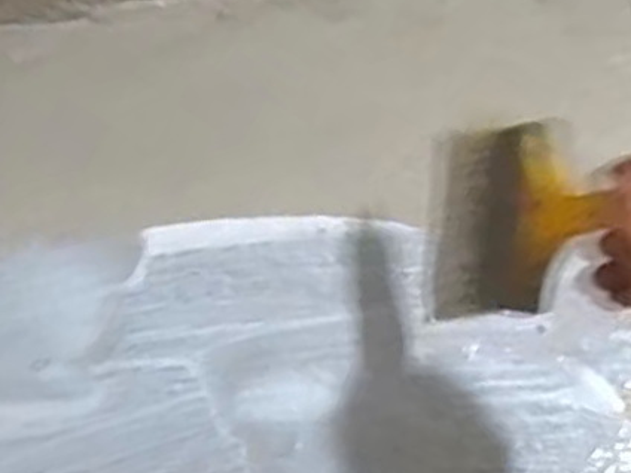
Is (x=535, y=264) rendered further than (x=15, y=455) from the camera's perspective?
No

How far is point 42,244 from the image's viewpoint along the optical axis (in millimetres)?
685

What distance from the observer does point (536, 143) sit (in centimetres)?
49.6

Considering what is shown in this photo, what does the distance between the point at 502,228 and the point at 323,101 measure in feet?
0.762

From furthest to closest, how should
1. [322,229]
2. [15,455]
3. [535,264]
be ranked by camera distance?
[322,229]
[15,455]
[535,264]

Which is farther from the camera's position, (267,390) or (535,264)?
(267,390)

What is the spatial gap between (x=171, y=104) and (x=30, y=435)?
26.5 centimetres

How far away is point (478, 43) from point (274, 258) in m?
0.221

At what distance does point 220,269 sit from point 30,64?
23.4cm

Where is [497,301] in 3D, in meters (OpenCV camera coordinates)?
(0.095, 0.035, 0.514)

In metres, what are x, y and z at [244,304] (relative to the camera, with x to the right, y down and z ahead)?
(-0.047, 0.046, 0.645)

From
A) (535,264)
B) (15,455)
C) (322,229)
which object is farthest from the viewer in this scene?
(322,229)

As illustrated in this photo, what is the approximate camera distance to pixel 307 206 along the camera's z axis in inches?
26.81

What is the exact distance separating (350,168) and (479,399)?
182mm

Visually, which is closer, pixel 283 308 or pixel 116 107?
pixel 283 308

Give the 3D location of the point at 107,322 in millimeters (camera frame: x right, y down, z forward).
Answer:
(-139, 57, 642)

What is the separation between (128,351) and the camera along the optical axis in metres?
0.631

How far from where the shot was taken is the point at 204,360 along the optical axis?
0.629 m

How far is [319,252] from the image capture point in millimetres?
660

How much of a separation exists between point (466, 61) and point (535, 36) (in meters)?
0.054

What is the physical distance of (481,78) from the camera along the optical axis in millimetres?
703

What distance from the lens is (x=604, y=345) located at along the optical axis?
2.043 feet

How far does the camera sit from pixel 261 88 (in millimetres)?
717
